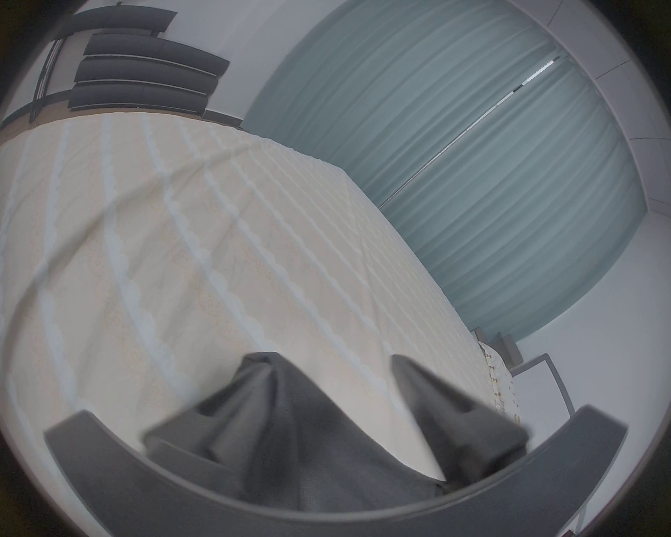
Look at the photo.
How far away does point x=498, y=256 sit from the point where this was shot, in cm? about 102.2 cm
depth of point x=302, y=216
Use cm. about 34.3 cm
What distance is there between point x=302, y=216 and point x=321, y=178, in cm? about 33.6 cm
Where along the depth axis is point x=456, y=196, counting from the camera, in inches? about 40.5 in
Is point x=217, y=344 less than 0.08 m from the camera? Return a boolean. false
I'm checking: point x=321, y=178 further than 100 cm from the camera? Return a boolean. false
